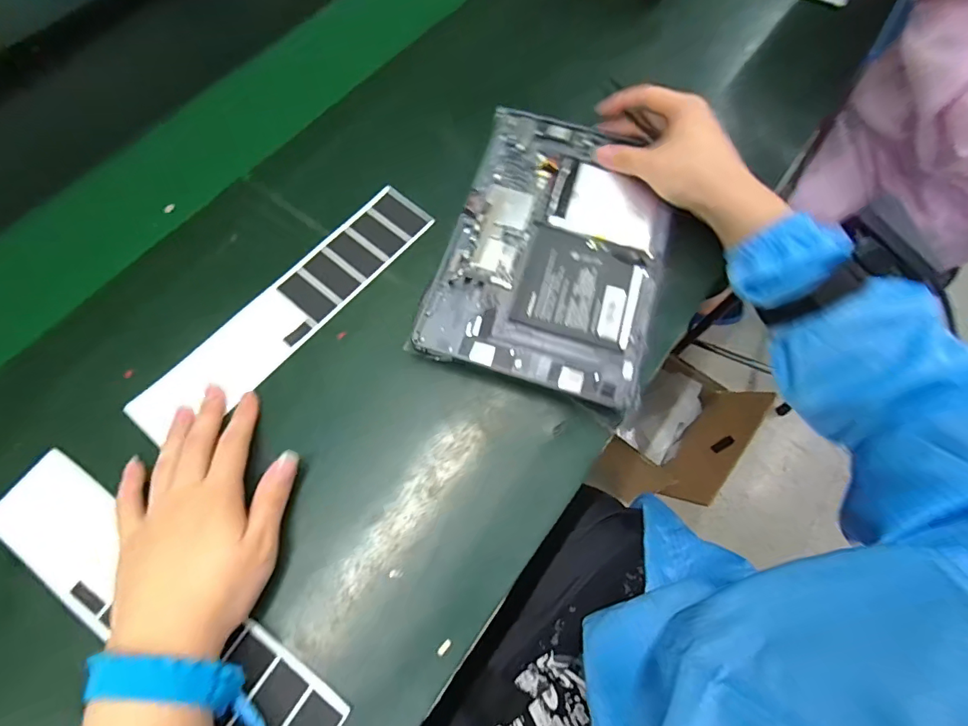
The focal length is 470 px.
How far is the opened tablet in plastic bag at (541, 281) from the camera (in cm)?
38.3
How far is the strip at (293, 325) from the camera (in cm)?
37.1
